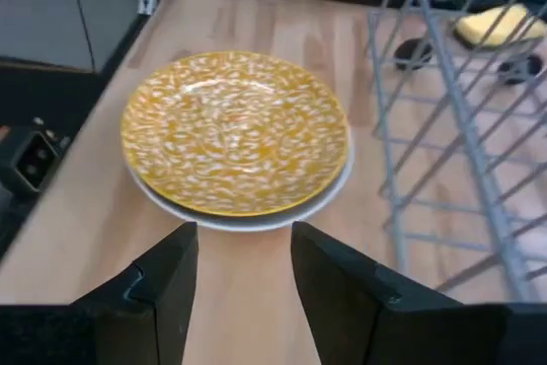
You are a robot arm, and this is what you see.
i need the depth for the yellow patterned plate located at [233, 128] 342 millimetres
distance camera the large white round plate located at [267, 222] 271 millimetres
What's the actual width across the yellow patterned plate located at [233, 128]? 213 millimetres
